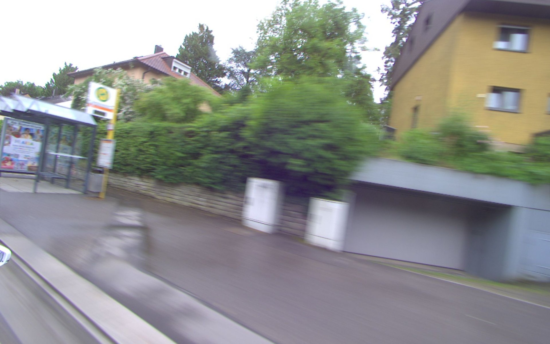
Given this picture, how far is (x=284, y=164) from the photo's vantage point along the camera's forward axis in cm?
682

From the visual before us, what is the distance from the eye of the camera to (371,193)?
956 centimetres

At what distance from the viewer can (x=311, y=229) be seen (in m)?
6.71

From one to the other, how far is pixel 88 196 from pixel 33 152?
4899 mm

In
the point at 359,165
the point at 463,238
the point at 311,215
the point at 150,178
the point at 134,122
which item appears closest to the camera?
the point at 359,165

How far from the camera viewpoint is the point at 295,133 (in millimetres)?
6281

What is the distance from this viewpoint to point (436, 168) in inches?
319

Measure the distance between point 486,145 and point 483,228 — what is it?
264 centimetres

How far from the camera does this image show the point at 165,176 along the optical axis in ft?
33.1

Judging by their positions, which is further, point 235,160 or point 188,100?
point 188,100

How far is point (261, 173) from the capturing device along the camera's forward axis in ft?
26.0

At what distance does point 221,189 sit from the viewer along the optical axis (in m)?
8.53

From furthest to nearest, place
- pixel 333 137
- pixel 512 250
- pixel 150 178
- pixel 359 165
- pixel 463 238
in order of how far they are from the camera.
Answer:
pixel 150 178 > pixel 463 238 > pixel 512 250 > pixel 359 165 > pixel 333 137

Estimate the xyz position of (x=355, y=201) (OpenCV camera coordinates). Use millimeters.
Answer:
(2691, 725, 9555)

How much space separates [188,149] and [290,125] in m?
4.33

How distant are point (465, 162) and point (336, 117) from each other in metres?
4.89

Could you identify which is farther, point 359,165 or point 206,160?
point 206,160

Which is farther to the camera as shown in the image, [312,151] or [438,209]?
[438,209]

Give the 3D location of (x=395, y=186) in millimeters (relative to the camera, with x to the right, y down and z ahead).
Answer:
(3381, 188, 8041)

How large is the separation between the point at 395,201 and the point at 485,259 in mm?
3159

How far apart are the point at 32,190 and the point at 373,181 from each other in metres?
10.9

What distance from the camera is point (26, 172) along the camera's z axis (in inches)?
441

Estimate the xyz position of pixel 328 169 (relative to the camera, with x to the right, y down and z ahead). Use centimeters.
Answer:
(113, -21, 619)
